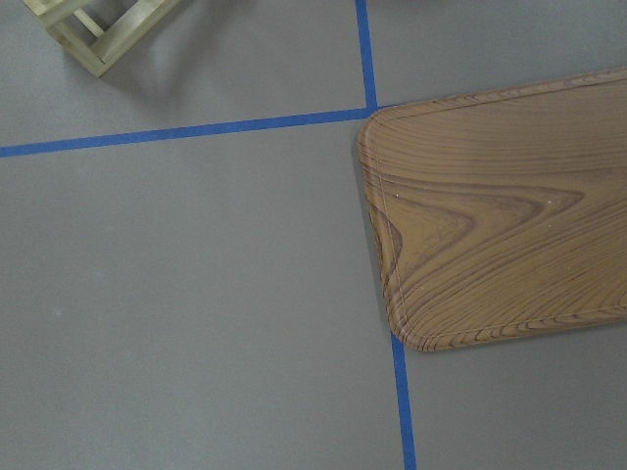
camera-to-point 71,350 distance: 16 inches
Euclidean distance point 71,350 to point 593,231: 19 inches
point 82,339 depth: 16 inches
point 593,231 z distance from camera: 15 inches
